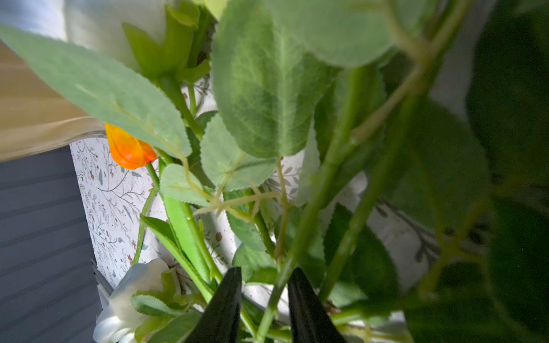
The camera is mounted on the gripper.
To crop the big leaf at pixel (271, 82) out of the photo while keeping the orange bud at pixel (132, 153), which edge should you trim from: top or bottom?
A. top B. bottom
A. top
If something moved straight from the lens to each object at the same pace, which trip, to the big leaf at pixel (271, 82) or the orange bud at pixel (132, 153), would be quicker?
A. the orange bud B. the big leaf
B. the big leaf
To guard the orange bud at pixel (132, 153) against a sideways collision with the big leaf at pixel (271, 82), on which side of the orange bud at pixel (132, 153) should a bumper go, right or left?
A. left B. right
B. right
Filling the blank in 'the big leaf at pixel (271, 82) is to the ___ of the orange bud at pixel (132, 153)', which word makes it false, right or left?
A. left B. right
A. left
